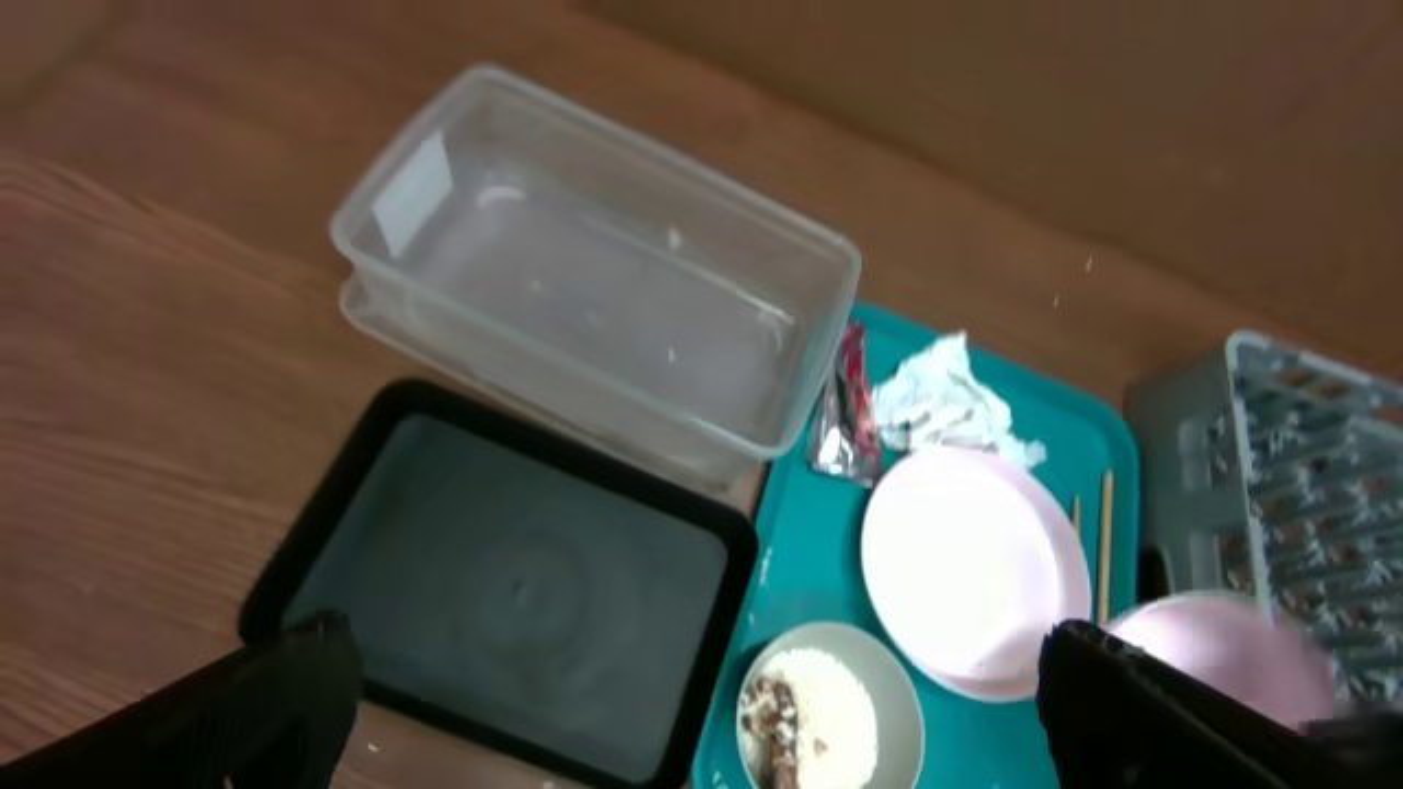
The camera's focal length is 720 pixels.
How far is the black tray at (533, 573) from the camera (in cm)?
46.2
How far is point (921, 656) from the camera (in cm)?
50.2
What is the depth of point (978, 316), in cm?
65.1
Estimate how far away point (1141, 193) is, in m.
0.670
